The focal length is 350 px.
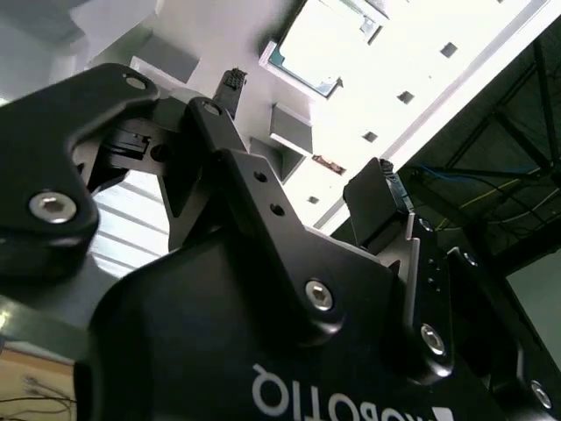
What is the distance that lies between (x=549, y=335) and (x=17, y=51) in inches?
52.76

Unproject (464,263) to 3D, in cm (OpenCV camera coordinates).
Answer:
(6.2, 1.8, 11.6)

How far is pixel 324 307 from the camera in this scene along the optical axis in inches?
2.72

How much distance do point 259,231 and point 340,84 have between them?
185mm

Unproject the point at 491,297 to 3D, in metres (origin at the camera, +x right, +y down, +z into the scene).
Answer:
(0.067, 0.028, 0.108)

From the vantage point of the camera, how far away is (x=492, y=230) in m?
1.450

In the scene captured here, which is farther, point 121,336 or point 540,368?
point 540,368

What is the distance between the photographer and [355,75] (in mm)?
241

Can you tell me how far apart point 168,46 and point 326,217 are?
19.8 cm

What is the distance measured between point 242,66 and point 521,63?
1085 mm

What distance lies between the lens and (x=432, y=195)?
130.5 cm

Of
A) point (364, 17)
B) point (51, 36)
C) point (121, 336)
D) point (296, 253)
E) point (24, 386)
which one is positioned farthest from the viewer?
point (24, 386)

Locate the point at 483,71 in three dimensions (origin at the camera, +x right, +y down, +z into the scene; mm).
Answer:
(142, -96, 239)

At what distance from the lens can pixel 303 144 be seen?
9.58 inches

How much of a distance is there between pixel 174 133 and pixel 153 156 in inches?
0.45

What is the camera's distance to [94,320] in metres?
0.057

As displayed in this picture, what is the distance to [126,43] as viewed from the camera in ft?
0.746

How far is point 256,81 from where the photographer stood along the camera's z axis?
244 mm

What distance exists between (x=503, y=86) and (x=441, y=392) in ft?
3.991

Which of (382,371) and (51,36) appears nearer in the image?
(382,371)

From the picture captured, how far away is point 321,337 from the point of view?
2.62 inches

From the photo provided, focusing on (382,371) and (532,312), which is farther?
(532,312)

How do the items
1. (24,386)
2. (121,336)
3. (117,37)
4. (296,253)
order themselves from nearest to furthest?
(121,336) < (296,253) < (117,37) < (24,386)
